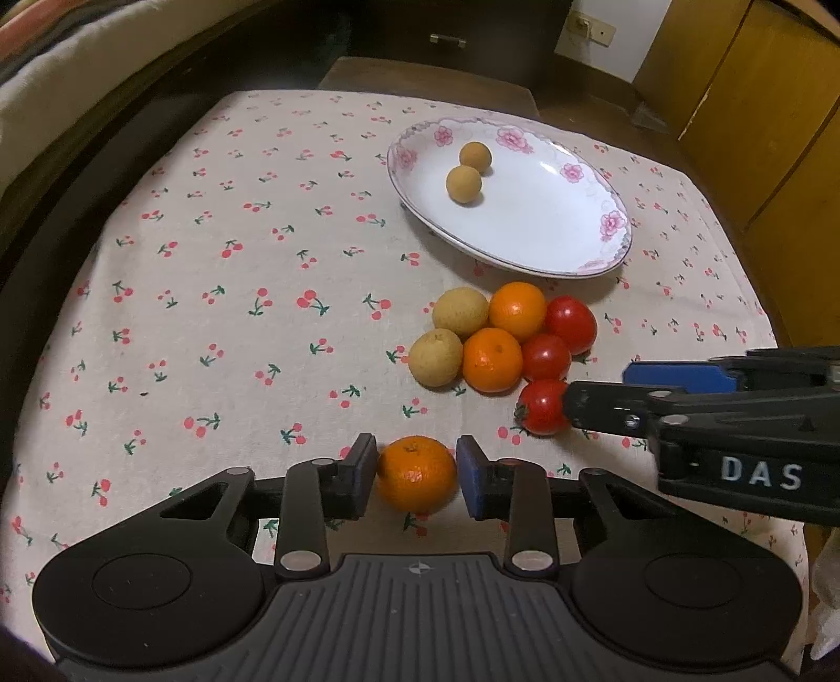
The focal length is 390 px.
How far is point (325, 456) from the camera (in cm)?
18.2
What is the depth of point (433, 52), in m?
0.828
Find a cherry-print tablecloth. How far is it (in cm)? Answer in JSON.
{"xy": [237, 263], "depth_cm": 22.3}
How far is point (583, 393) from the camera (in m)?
0.151
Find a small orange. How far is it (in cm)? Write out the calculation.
Position in the image: (418, 475)
Endpoints: (417, 435), (417, 517)
Apparent size = 517 - 435 = 82 px
True size ≈ 3.3 cm
Depth = focal length * true size / apparent size = 390 * 3.3 / 82 = 15.7 cm
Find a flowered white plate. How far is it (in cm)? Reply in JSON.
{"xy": [525, 221], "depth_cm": 28.1}
